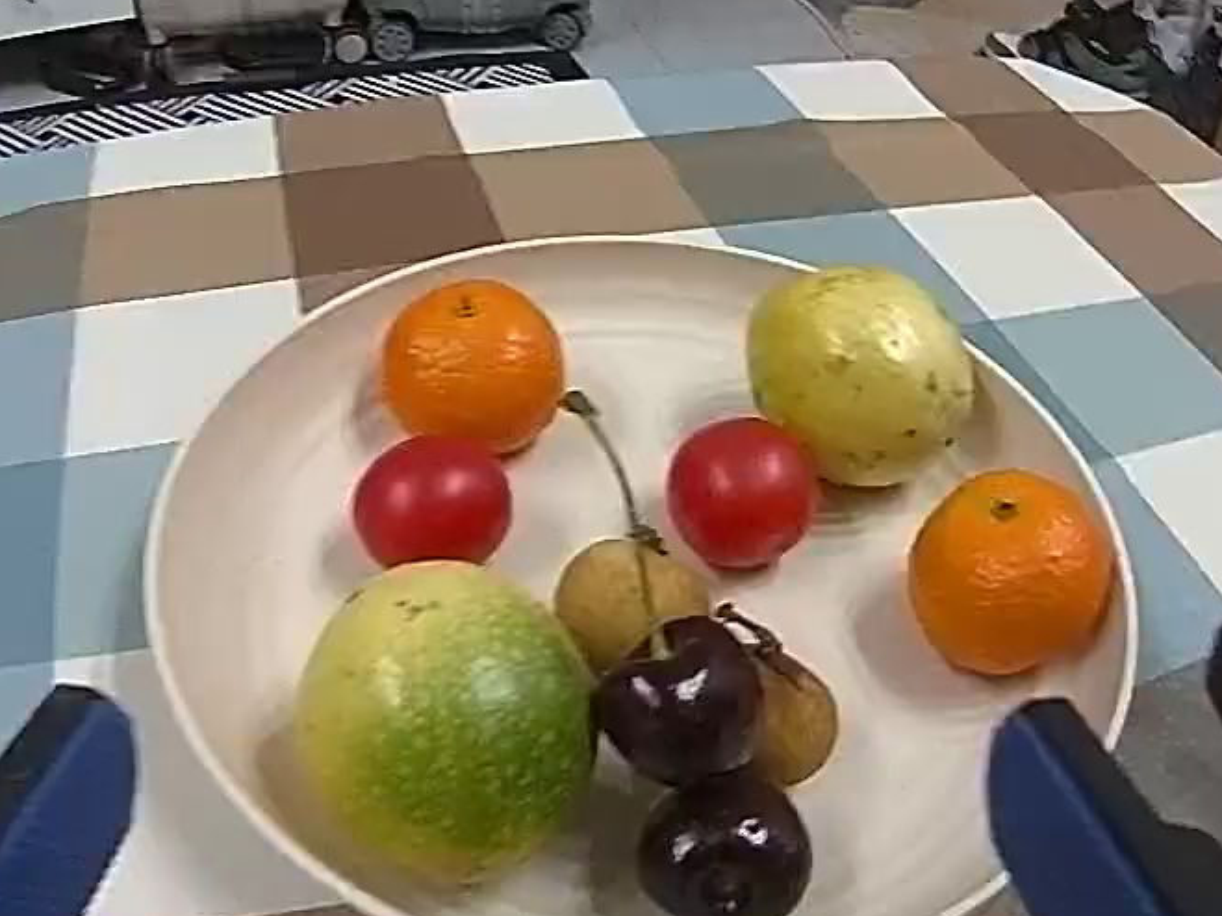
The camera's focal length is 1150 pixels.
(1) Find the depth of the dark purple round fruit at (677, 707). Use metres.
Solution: 0.199 m
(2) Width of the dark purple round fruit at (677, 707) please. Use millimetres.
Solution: 29 mm
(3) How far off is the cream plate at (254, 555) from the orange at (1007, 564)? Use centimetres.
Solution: 17.9 cm
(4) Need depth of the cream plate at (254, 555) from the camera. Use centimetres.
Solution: 27.5 cm
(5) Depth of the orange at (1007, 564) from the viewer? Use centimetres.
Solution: 23.5 cm
